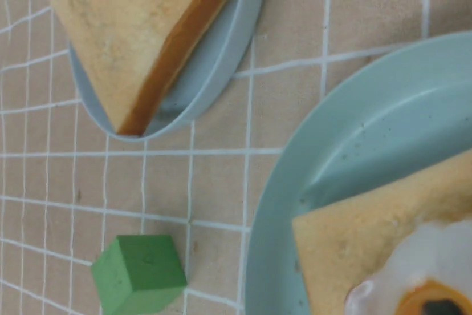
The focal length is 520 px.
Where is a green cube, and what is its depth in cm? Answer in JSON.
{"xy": [138, 275], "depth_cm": 27.7}
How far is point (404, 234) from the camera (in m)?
0.177
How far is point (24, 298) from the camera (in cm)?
45.6
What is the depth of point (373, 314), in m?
0.162
